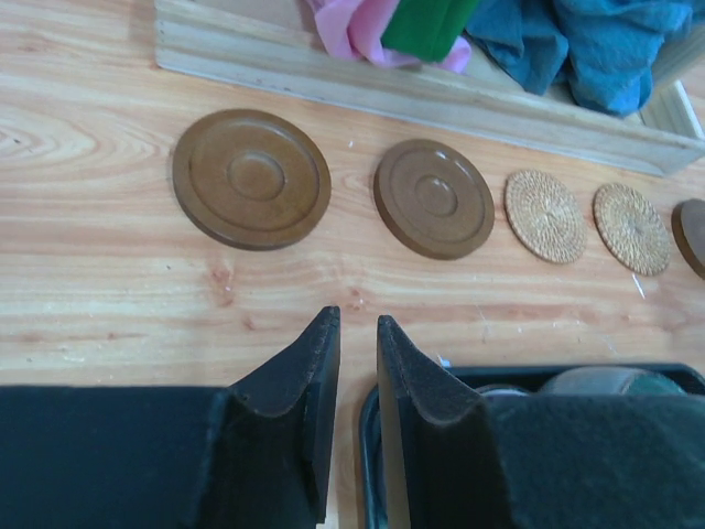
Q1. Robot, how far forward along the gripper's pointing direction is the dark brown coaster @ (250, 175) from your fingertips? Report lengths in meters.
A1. 0.16 m

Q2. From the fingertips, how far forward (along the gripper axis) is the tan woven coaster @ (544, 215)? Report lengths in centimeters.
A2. 22 cm

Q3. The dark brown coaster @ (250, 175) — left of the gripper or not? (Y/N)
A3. Y

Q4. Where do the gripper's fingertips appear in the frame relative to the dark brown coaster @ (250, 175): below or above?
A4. Below

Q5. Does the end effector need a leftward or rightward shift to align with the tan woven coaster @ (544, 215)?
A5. Right

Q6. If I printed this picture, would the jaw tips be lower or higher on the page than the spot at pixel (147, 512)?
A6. Higher

